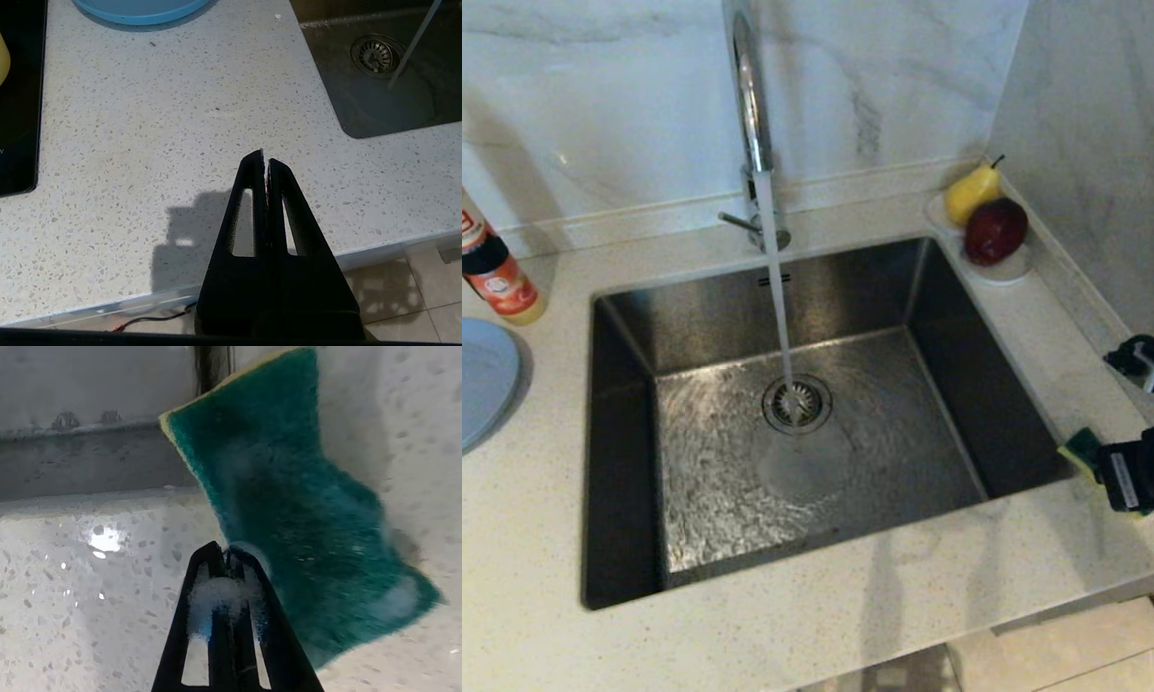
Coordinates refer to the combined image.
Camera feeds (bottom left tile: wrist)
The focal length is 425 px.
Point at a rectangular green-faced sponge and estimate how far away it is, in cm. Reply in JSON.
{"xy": [293, 502], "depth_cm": 12.5}
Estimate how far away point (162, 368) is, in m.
0.334
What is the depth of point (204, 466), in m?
0.120
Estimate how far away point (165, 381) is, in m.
0.335
